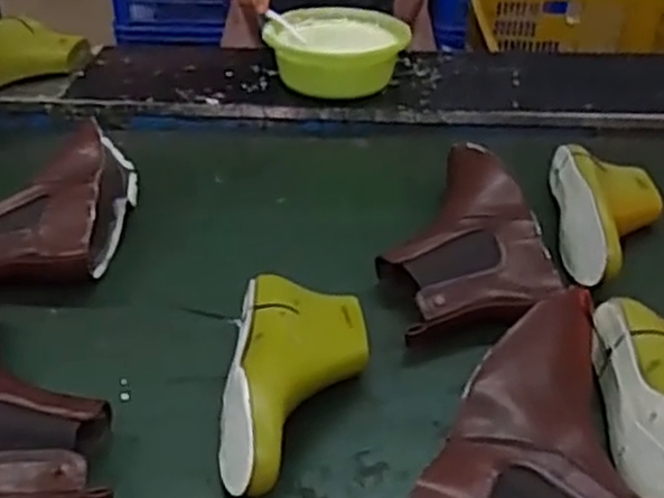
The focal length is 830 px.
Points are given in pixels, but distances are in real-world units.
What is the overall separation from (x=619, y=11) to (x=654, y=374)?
52.55 inches

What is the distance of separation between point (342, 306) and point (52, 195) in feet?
1.083

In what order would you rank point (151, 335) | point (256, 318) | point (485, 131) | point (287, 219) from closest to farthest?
point (256, 318) < point (151, 335) < point (287, 219) < point (485, 131)

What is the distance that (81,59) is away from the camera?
1.170 metres

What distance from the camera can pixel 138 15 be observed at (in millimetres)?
2506

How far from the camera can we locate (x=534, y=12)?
1.777m

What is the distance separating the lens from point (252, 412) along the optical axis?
1.920 feet

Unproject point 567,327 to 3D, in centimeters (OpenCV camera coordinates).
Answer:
(18.9, 6.3, 67.1)

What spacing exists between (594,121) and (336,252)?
1.428 feet

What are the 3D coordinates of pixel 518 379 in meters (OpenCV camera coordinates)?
(0.144, 0.101, 0.642)

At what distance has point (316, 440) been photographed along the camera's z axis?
66.6 centimetres

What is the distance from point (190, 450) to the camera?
2.126 ft

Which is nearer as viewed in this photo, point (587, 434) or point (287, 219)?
point (587, 434)

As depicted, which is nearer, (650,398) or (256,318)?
(650,398)

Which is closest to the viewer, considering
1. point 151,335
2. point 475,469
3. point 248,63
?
point 475,469

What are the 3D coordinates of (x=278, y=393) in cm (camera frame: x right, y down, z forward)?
(-4.0, 10.7, 61.3)

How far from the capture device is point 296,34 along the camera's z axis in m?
1.109

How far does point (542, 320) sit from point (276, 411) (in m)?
0.226

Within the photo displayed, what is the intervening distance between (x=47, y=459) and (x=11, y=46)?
0.685 metres

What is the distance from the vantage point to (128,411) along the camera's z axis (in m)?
0.686

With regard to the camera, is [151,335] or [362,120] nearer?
[151,335]

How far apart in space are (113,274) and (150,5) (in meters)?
1.857

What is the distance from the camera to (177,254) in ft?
2.877
